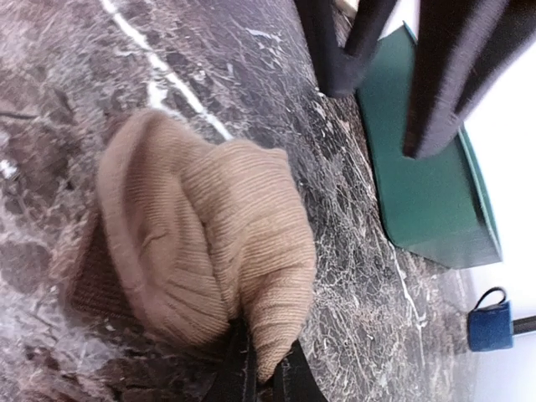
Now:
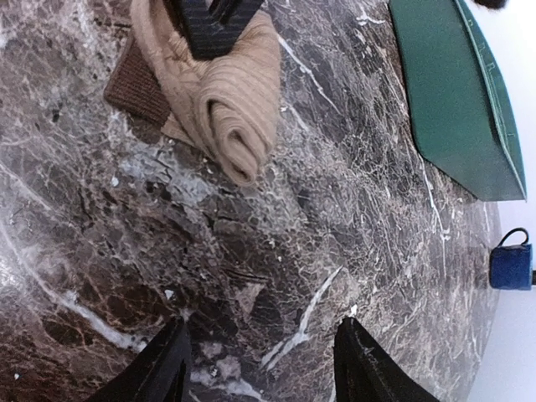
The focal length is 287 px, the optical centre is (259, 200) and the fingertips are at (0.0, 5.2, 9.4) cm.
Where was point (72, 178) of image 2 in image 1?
out of view
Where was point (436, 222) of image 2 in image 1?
[411, 312]
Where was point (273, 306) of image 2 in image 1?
out of view
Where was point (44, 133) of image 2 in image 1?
out of view
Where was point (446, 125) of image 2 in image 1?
[424, 208]
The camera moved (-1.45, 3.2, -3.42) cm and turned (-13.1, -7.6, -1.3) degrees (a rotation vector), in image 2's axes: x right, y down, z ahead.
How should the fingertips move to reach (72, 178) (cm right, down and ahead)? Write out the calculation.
Same point in image 1: out of view, so can't triangulate
Estimated depth: about 8.8 cm
Right of the camera: about -6.7 cm
Down from the camera: about -0.8 cm
Offset = (right, down, depth) - fingertips = (-6.7, -0.8, 8.8) - (0.0, 5.2, 9.4) = (-6.7, -6.0, -0.6) cm
Between the fingers? no
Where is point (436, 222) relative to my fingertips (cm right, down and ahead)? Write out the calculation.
Same point in image 1: (411, 312)
Lens distortion: too large to triangulate
Estimated depth: about 25.0 cm
Right of the camera: about 17.7 cm
Down from the camera: about 2.2 cm
Offset = (right, down, depth) - fingertips = (17.7, 2.2, 25.0) - (0.0, 5.2, 9.4) = (17.7, -3.0, 15.6) cm
Between the fingers? no
